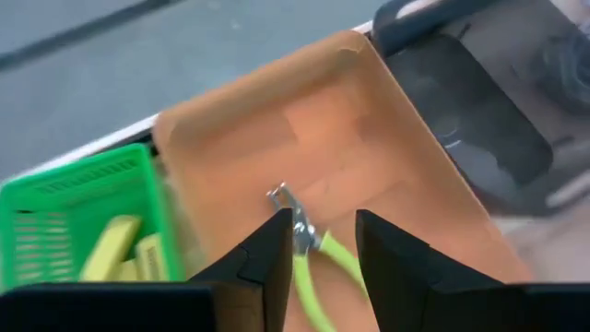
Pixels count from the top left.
Test item: indicate whether the green tray at [55, 212] is located left or right of the gripper.
Answer:
left
How far forward until the jaws are level with the orange tray at [304, 129]? In meters, please. Roughly is fine.
Answer:
approximately 0.20 m
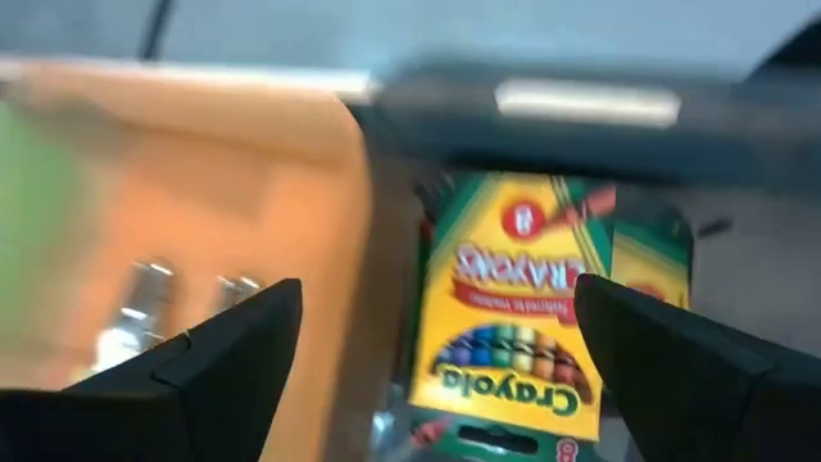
Test item: indicate whether the crayon box at [521, 315] is located left or right of the gripper.
Answer:
right
How far forward until the jaws are level with the crayon box at [521, 315]? In meters, please. Roughly is fine.
Answer:
approximately 0.05 m
